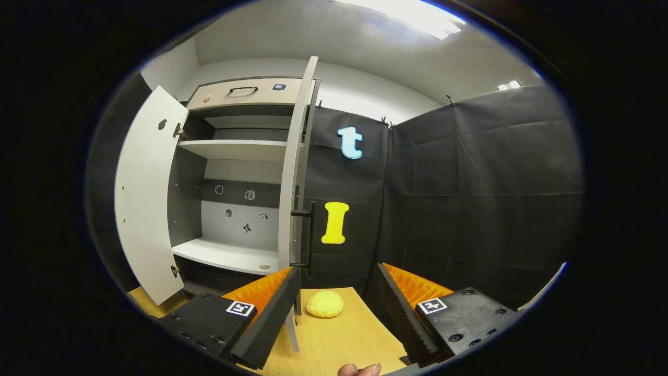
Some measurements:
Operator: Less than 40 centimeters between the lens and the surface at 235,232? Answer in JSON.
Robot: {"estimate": false}
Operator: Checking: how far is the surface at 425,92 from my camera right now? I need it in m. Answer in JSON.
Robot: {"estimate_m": 2.23}
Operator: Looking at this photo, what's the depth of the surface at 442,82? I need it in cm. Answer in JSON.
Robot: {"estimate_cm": 178}
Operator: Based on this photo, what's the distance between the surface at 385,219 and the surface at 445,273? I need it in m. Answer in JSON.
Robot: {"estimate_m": 0.62}
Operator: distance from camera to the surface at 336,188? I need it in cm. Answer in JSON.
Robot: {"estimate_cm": 112}
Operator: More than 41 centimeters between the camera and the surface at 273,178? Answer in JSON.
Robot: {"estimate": true}
